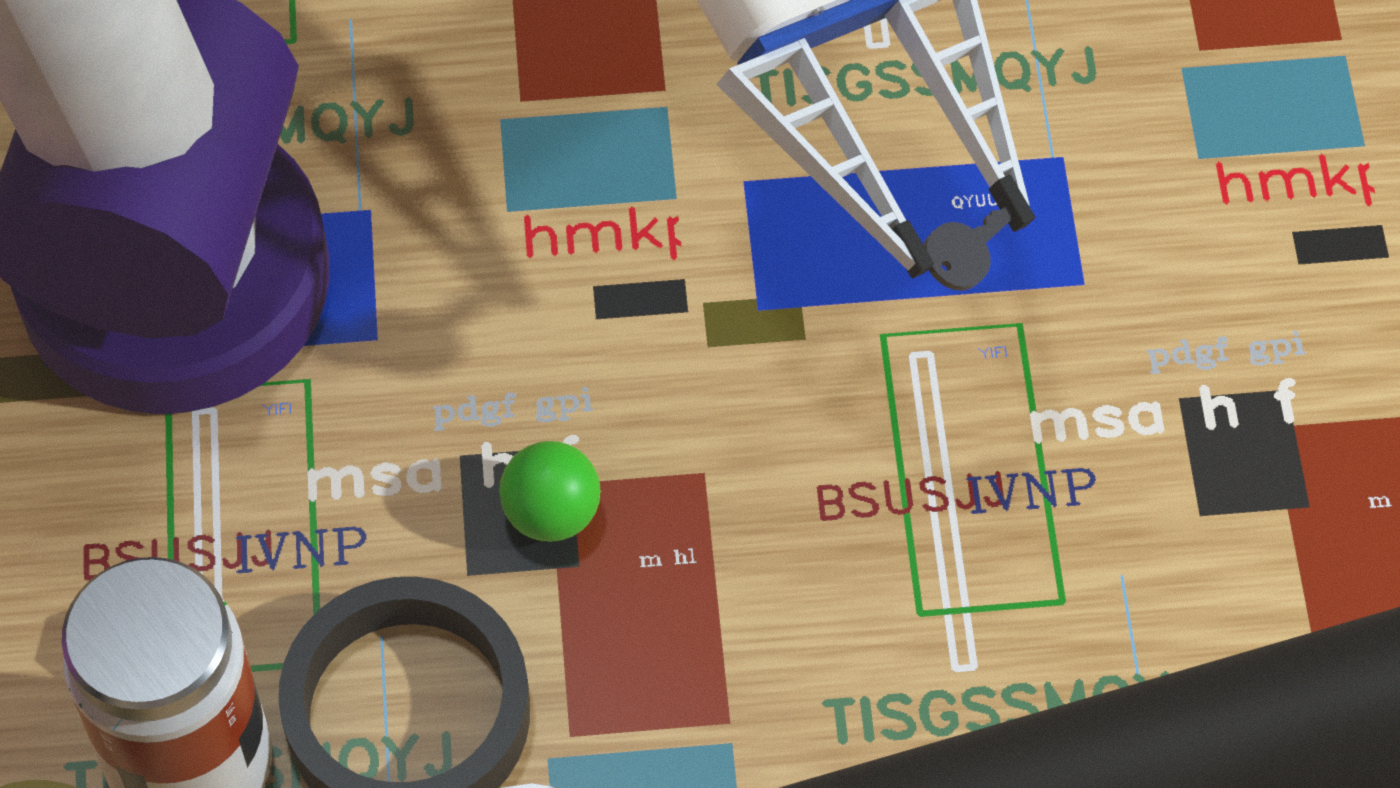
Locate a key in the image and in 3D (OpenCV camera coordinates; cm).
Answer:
(963,250), at (9.7, -5.3, 124.8)

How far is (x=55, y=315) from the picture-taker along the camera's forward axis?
1.356m

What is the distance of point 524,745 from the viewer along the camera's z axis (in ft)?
4.283

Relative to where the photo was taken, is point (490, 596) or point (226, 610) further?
point (490, 596)

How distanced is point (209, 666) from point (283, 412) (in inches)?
8.25

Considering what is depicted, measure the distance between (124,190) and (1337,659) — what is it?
0.562m

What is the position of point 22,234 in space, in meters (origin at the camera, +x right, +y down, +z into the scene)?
(-0.257, -0.060, 1.280)

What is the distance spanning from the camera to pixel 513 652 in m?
1.298

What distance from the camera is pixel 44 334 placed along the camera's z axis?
1.354 metres

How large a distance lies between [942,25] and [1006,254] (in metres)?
0.117

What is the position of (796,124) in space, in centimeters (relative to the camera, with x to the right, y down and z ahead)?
(3.6, -9.9, 124.5)

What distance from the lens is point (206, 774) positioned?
1.236 m

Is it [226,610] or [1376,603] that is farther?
[1376,603]

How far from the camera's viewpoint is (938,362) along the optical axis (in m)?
1.386

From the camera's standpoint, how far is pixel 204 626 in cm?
119.1

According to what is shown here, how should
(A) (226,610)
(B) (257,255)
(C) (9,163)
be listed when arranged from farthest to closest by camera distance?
(B) (257,255) > (C) (9,163) > (A) (226,610)

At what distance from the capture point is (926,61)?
1.273 metres

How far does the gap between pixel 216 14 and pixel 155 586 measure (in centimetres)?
23.7
